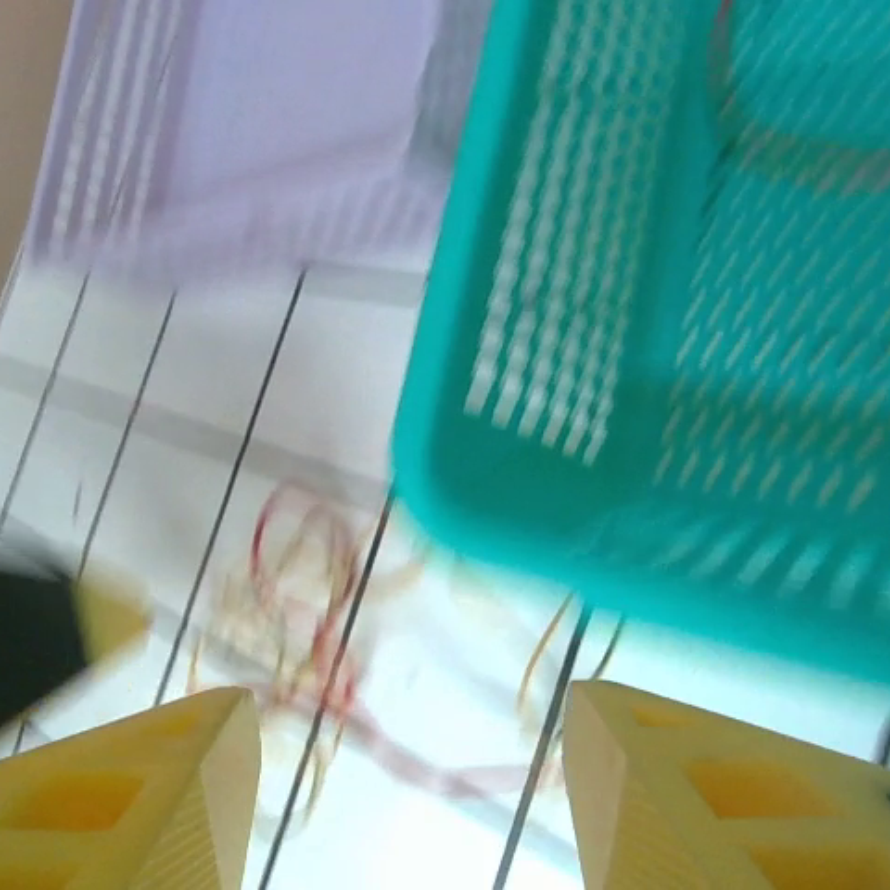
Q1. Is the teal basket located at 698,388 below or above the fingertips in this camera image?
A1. above

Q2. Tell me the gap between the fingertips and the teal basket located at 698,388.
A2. about 8.4in

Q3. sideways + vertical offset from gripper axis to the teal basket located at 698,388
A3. right by 4.2in, down by 1.0in

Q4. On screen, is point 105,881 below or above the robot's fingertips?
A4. below

